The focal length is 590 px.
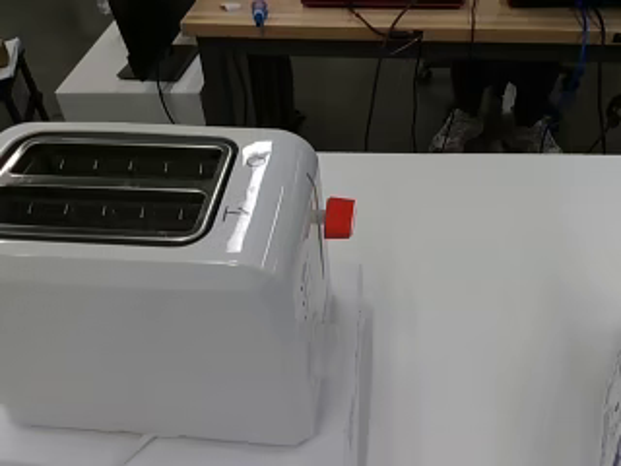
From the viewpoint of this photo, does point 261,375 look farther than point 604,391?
No

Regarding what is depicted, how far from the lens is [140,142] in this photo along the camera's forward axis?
41.3cm

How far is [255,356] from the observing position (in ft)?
1.181

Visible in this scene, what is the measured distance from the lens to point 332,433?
0.437 meters

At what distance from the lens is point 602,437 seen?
48.5cm

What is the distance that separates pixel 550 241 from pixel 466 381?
21.2 cm

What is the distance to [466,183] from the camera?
73.3cm

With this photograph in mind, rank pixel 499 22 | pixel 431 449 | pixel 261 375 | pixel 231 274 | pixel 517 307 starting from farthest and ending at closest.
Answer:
pixel 499 22 > pixel 517 307 > pixel 431 449 > pixel 261 375 > pixel 231 274

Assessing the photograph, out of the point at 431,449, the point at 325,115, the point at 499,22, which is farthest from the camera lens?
the point at 325,115

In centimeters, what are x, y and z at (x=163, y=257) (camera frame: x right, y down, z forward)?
(-8.2, 1.3, 32.5)

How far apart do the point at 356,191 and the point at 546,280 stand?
245 millimetres

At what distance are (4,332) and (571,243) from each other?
55.4cm

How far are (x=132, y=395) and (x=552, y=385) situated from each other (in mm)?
358

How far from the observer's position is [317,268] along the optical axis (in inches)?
16.72

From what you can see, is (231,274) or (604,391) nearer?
(231,274)

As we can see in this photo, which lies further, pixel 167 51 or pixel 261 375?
pixel 167 51

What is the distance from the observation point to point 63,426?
0.442 metres

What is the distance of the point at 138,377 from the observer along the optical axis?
1.273 ft

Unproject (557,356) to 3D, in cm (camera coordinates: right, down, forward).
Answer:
(22.6, 11.4, 55.0)

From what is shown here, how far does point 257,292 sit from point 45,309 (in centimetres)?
13.0

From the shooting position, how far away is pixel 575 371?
0.537 meters

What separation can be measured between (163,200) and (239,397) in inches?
5.44

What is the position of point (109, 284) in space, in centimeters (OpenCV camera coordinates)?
(-11.4, 2.9, 33.3)
